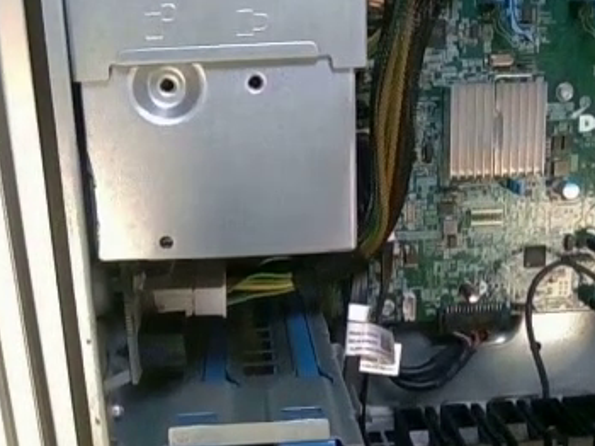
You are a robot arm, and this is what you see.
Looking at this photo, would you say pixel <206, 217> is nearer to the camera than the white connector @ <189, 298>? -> yes
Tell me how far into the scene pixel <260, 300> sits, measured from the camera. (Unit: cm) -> 28.1 centimetres.
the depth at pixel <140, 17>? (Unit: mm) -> Somewhere near 142 millimetres.
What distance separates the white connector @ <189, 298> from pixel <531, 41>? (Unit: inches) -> Approximately 7.4 inches.
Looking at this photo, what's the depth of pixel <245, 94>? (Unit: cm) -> It's 15.0 centimetres away.
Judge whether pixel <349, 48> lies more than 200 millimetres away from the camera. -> no
